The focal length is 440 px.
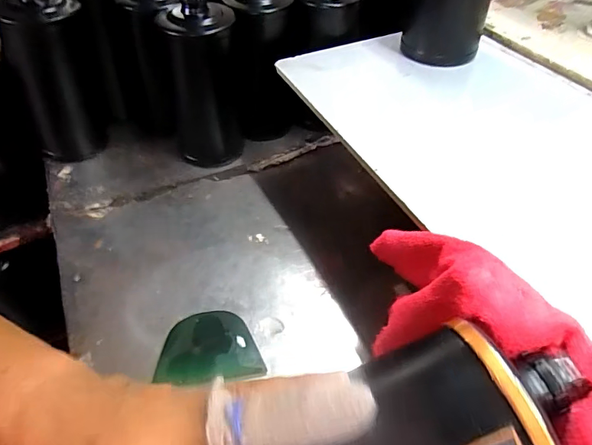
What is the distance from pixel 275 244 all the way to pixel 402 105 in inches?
7.94

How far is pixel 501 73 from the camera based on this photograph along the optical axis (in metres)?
0.44

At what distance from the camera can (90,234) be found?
43.9cm

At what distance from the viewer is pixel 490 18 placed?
1.601 ft

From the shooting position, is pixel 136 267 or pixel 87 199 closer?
pixel 136 267

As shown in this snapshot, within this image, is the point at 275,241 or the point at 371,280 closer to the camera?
the point at 275,241

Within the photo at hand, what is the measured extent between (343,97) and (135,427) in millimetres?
373

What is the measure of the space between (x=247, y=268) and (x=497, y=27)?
1.246ft

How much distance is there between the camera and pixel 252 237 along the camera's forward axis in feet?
1.44

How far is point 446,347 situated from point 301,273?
21.4 centimetres

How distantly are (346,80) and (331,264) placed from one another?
0.21m

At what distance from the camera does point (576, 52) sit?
438 millimetres

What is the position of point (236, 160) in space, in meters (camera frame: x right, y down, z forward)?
(-0.073, -0.076, 0.521)

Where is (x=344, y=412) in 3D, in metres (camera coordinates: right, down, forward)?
(0.018, 0.071, 0.176)

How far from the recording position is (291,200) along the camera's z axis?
0.51 metres

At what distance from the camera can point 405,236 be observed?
11.86 inches

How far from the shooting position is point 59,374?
0.23 meters

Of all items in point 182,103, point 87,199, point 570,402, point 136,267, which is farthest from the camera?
point 182,103

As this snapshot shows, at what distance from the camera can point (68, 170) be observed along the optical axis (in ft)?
1.63

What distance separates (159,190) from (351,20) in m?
0.28

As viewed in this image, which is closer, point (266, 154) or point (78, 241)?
point (78, 241)

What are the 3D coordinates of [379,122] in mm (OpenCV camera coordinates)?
(91, -112, 474)

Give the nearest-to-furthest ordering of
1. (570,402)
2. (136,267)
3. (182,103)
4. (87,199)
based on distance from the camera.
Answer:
(570,402) < (136,267) < (87,199) < (182,103)
